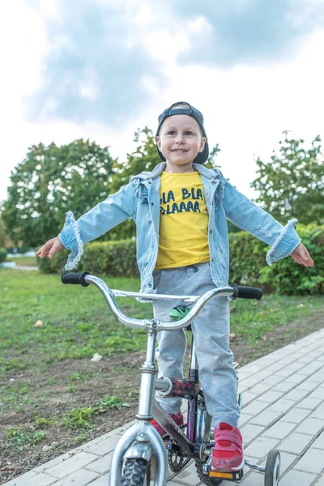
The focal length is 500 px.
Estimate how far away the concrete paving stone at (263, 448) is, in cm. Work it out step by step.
Opposite edges: (245, 455), (278, 441)
Actual span: about 21.7 cm
Span in the image = sqrt((278 - 245)^2 + (455 - 441)^2) = 36 px
Depth = focal length * actual span / span in the image = 500 * 21.7 / 36 = 301.4 cm
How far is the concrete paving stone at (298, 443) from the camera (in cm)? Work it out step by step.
Opposite edges: (278, 448), (313, 435)
Actual span: about 23.4 cm
Span in the image = sqrt((313 - 278)^2 + (448 - 435)^2) = 37 px
Depth = focal length * actual span / span in the image = 500 * 23.4 / 37 = 316.2 cm
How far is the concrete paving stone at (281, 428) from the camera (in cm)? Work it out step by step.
Opposite edges: (263, 435), (295, 424)
Actual span: about 22.9 cm
Span in the image = sqrt((295 - 263)^2 + (435 - 424)^2) = 34 px
Depth = focal length * actual span / span in the image = 500 * 22.9 / 34 = 336.8 cm
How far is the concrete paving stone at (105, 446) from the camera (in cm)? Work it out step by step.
Opposite edges: (86, 451), (121, 435)
Actual span: about 23.7 cm
Span in the image = sqrt((121 - 86)^2 + (451 - 435)^2) = 38 px
Depth = focal length * actual span / span in the image = 500 * 23.7 / 38 = 311.8 cm
